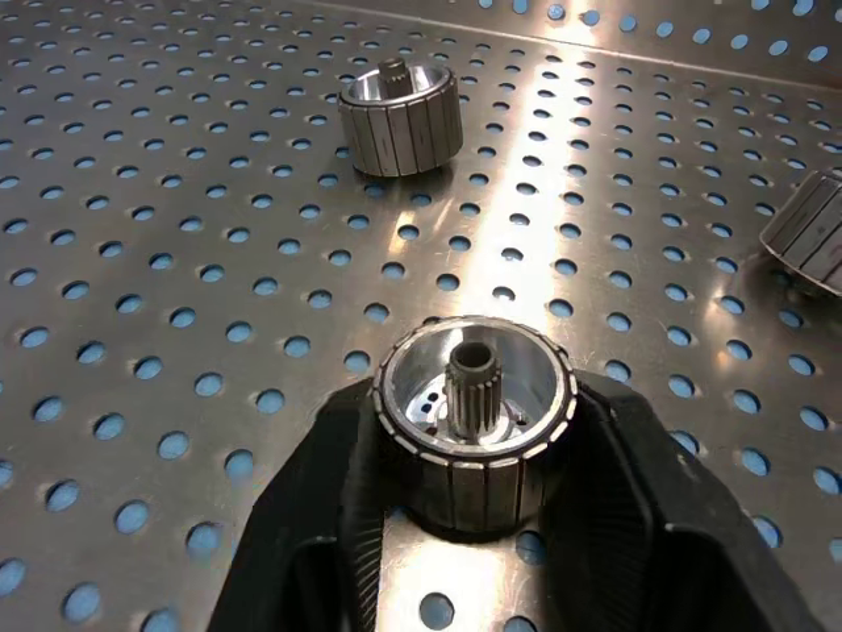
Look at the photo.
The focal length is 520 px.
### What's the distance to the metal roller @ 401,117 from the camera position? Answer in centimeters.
15.5 centimeters

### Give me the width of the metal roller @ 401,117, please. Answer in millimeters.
36 millimeters

